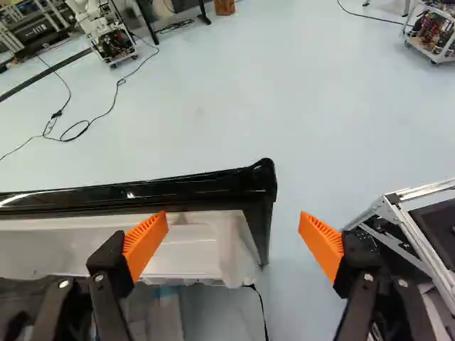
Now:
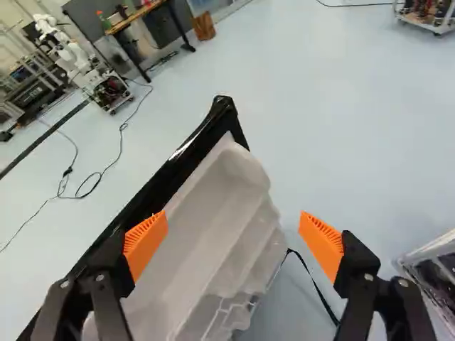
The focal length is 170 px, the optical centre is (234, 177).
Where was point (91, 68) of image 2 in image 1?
[100, 15]
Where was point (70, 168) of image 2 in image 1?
[60, 111]
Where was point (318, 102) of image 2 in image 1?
[308, 100]
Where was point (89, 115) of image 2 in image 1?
[89, 63]
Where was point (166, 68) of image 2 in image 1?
[176, 34]
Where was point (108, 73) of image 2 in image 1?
[117, 25]
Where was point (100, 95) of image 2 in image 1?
[104, 45]
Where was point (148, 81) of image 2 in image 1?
[156, 43]
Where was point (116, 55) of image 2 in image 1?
[129, 8]
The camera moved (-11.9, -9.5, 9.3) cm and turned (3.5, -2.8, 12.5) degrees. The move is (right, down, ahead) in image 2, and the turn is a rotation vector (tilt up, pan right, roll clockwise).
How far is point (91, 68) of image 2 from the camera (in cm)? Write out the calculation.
Match in image 1: (100, 15)
Lens distortion: too large to triangulate
Depth ~ 217.2 cm
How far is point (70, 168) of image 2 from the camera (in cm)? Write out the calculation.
Match in image 1: (60, 111)
Lens distortion: too large to triangulate
Depth ~ 209.9 cm
